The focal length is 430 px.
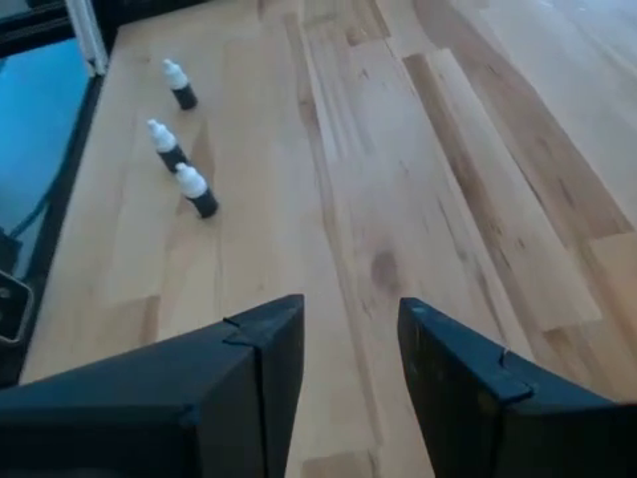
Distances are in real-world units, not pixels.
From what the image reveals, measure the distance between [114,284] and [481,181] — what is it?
0.896 ft

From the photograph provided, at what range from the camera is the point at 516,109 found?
0.341 metres

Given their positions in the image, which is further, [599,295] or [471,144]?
[471,144]

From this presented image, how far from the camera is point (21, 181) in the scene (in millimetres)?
401

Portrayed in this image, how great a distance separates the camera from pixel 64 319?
0.301 metres

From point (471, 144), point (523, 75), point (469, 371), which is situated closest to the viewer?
point (469, 371)

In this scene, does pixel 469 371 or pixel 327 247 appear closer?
pixel 469 371

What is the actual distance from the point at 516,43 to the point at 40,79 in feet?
1.718

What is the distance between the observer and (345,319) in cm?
26.5

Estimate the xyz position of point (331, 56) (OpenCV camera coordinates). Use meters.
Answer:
(0.012, -0.180, 0.426)

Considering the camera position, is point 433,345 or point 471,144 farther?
point 471,144

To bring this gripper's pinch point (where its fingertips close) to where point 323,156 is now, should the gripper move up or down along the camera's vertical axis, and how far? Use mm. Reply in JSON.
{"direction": "up", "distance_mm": 86}

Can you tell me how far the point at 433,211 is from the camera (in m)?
0.299

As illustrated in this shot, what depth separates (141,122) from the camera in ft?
1.379

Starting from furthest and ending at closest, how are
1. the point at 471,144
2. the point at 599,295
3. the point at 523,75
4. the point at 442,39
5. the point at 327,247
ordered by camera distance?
the point at 442,39 → the point at 523,75 → the point at 471,144 → the point at 327,247 → the point at 599,295

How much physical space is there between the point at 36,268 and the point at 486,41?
42.8 cm

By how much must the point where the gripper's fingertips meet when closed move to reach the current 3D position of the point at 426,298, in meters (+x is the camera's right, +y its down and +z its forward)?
(0.056, 0.017, 0.154)

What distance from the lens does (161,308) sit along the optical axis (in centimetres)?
29.3

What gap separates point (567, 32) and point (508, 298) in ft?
0.904

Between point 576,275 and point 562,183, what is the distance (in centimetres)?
7.2

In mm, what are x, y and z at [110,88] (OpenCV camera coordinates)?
(-226, -164, 468)

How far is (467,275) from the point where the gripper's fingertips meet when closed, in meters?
0.178

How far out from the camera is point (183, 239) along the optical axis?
0.324m

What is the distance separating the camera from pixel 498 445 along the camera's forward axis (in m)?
0.060

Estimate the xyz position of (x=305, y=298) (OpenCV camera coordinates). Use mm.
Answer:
(-8, 38, 278)

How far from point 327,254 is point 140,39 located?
403mm

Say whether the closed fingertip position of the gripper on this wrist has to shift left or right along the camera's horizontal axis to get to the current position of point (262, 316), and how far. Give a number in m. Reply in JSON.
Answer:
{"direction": "left", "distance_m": 0.022}
